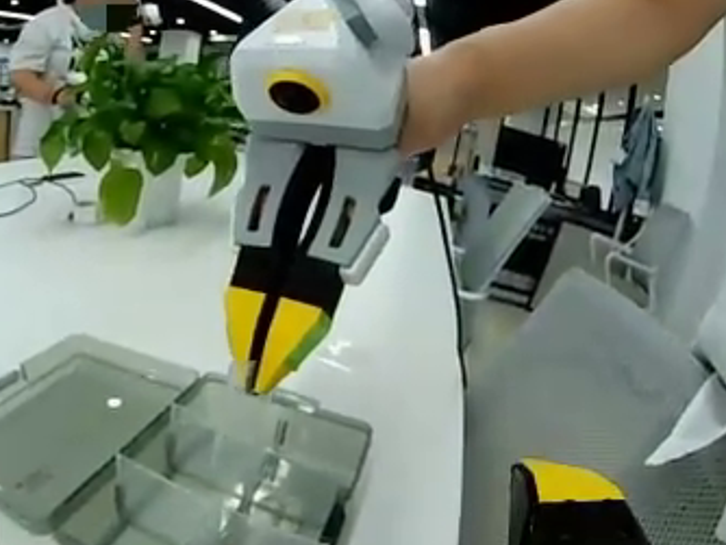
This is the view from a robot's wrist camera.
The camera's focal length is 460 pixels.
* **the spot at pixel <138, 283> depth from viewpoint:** 48.4cm
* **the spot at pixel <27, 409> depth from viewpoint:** 22.1cm
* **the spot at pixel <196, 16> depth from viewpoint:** 488.3cm
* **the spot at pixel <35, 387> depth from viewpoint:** 24.3cm
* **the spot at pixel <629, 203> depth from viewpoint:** 257.6cm
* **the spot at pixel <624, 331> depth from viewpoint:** 30.4cm
